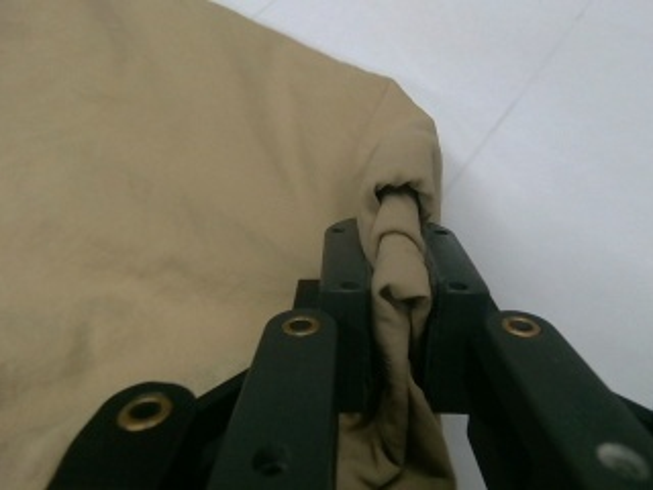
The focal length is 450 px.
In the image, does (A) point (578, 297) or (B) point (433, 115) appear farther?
(B) point (433, 115)

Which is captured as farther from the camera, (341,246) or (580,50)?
(580,50)

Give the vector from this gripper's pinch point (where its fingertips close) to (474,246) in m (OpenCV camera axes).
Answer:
(0.029, -0.006, 0.018)

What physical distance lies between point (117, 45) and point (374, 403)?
19.6cm

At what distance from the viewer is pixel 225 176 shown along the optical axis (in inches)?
6.47

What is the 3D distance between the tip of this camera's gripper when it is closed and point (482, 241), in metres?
0.04

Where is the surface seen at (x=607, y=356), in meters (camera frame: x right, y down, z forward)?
(0.072, 0.028, 0.109)

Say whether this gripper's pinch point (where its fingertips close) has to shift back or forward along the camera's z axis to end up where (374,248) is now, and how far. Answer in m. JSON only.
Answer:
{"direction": "back", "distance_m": 0.021}

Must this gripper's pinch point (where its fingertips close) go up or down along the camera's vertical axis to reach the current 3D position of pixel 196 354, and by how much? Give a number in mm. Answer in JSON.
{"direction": "down", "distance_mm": 24}

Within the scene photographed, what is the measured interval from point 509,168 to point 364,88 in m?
0.06

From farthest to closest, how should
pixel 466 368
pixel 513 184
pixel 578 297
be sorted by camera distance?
pixel 513 184 → pixel 578 297 → pixel 466 368

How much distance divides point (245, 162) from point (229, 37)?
0.07 meters

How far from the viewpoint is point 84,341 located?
129mm

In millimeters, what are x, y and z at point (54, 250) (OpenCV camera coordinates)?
(-91, 2, 154)

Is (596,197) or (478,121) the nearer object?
(596,197)

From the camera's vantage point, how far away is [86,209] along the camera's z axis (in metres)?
0.16

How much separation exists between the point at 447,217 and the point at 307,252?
45 millimetres

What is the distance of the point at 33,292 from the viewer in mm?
142

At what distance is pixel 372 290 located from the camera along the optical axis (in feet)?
0.26

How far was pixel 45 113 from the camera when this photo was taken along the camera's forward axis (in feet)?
0.62

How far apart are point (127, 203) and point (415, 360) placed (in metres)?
0.13

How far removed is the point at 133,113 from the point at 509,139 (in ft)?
0.48

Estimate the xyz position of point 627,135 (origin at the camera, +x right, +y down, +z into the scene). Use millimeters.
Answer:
(102, -37, 144)

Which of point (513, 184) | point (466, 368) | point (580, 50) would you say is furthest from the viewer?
point (580, 50)

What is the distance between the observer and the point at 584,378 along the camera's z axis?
0.190 feet

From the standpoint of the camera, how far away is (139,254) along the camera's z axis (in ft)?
0.49

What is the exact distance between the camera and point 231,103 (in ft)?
0.59
